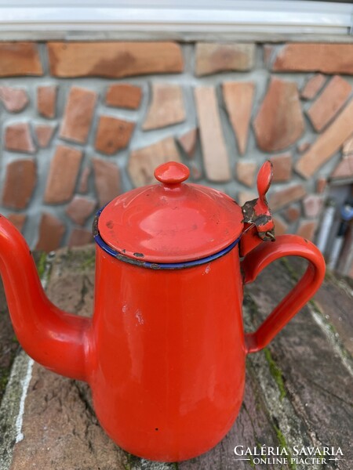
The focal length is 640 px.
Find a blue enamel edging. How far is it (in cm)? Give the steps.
Location: (156, 264)
Edge pixels: (98, 245), (223, 254)
Apparent size = √((223 − 98)² + (254 − 245)²) = 125 px
Physical size ≈ 7.6 cm
Depth = focal length × physical size / apparent size = 640 × 7.6 / 125 = 38.9 cm
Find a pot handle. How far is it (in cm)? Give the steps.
Location: (295, 293)
Edge pixels: (259, 349), (298, 236)
Apparent size = √((298 − 259)² + (349 − 236)²) = 120 px
Physical size ≈ 8.4 cm
Depth = focal length × physical size / apparent size = 640 × 8.4 / 120 = 44.8 cm
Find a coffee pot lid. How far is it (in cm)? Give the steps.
Location: (171, 219)
Edge pixels: (97, 224), (242, 215)
Apparent size = √((242 − 97)² + (224 − 215)²) = 145 px
Physical size ≈ 9.1 cm
Depth = focal length × physical size / apparent size = 640 × 9.1 / 145 = 40.2 cm
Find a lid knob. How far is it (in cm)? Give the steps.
Location: (172, 173)
Edge pixels: (154, 174), (189, 172)
Apparent size = √((189 − 154)² + (174 − 172)²) = 35 px
Physical size ≈ 2.2 cm
Depth = focal length × physical size / apparent size = 640 × 2.2 / 35 = 40.2 cm
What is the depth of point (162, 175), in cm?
40.7
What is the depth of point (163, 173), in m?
0.409
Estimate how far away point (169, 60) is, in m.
0.680
